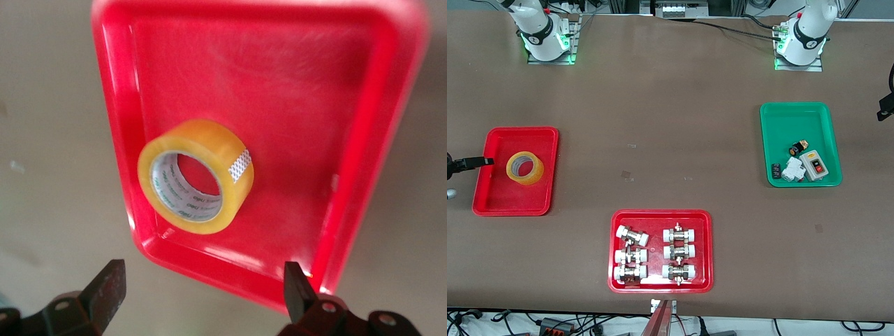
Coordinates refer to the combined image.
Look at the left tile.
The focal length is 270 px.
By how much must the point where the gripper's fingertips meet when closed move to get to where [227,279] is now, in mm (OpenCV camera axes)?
(13, 83, 187)

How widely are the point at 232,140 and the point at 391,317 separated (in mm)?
196

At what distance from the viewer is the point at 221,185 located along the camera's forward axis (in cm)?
25.0

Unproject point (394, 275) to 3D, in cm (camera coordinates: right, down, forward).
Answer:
(17.5, 11.0, 27.7)

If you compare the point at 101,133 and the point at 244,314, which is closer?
the point at 101,133

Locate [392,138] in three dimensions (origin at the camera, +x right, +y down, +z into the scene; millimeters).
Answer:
(137, -25, 218)

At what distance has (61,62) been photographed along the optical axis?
1.053ft

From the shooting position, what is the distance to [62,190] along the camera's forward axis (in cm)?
44.9

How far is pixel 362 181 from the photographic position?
0.226m

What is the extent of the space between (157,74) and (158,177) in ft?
0.356

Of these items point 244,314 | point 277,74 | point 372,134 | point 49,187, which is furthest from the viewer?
point 49,187

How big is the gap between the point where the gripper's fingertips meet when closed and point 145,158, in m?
0.147

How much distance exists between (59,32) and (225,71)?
8.10 inches

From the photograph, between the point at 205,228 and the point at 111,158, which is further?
the point at 111,158

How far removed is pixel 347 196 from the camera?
0.242m

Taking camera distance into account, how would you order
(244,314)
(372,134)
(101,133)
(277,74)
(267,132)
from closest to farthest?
(372,134), (277,74), (267,132), (101,133), (244,314)

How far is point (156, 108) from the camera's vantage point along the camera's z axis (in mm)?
297

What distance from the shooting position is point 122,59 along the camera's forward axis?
26.8 cm

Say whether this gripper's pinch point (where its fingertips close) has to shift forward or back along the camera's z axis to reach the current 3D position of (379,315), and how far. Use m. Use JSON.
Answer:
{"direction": "back", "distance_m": 0.064}

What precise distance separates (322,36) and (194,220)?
20.6cm

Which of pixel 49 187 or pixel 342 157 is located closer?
pixel 342 157

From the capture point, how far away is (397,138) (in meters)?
0.217

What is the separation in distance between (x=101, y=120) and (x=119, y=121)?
0.066 m

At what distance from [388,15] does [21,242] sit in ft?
2.532

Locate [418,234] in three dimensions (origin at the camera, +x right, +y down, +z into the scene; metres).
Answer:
(0.178, 0.060, 0.247)

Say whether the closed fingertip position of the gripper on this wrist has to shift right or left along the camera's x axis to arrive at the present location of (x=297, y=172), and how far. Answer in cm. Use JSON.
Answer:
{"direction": "right", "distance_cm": 8.2}

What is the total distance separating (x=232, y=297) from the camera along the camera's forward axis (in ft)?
1.321
